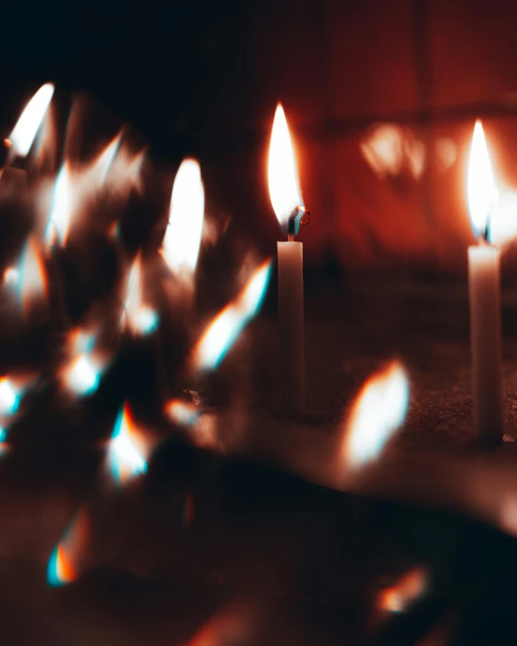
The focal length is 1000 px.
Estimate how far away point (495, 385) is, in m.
0.33
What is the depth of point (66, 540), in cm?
33.6
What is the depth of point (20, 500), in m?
0.36
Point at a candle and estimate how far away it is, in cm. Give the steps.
Pixel: (484, 294)
Endpoints: (479, 121), (490, 438)
Span in pixels = √((490 - 479)² + (438 - 121)²) = 317 px
Physical span ≈ 10.5 cm
Depth = focal length × physical span / span in pixels = 1000 × 10.5 / 317 = 33.1 cm
